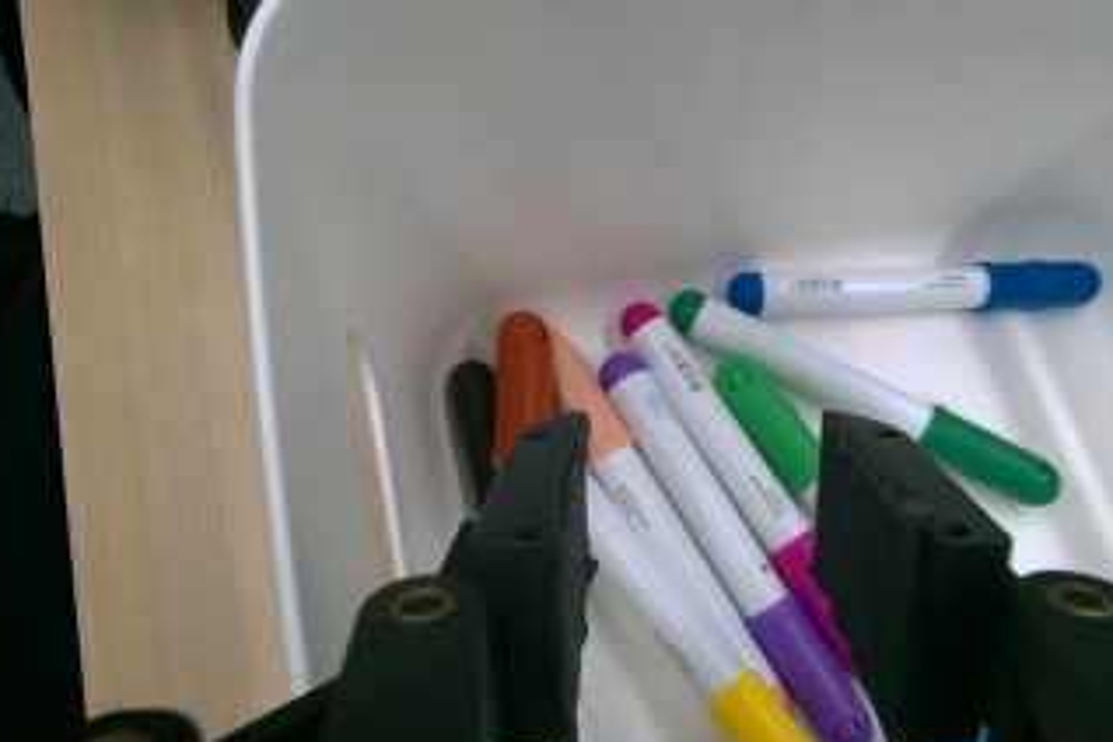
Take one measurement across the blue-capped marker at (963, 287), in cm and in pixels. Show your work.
Real span ≈ 13.1 cm
Endpoints: (729, 297), (1100, 282)
Apparent span = √((1100 - 729)² + (297 - 282)²) = 371 px
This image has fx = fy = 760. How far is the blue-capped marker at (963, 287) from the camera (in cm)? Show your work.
Depth = focal length × real span / apparent span = 760 × 13.1 / 371 = 26.8 cm
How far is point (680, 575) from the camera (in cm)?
21.2
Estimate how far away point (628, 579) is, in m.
0.211
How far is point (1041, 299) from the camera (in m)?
0.261
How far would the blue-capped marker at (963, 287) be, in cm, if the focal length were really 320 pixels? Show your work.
Depth = focal length × real span / apparent span = 320 × 13.1 / 371 = 11.3 cm
